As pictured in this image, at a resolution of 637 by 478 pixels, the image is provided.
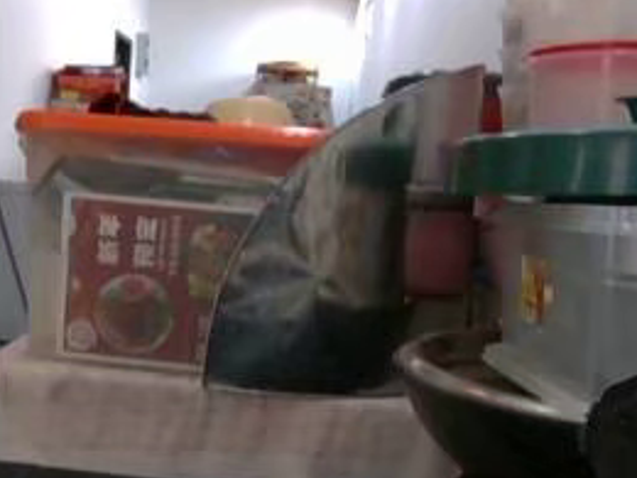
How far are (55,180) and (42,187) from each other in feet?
0.07

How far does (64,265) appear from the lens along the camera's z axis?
1.08 m

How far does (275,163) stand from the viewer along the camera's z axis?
1.07 metres

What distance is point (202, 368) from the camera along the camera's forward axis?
42.33 inches

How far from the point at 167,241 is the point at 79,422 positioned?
0.725 feet

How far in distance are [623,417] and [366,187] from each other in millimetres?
993

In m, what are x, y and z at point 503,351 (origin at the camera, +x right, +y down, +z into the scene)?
(0.165, 0.103, 0.921)

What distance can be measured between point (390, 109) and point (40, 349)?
1.547ft

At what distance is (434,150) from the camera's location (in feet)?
3.69

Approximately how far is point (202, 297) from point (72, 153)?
0.21 meters

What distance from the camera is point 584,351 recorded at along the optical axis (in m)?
0.73

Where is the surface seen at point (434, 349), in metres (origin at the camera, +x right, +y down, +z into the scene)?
(0.106, 0.104, 0.938)

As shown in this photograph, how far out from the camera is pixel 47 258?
1102 mm

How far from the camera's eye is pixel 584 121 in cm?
117.2

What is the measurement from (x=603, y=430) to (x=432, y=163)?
1.03 metres

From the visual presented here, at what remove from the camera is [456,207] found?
3.741 ft

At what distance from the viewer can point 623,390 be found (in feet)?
0.35

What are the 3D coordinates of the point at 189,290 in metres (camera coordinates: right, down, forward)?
(-0.141, 0.057, 1.076)
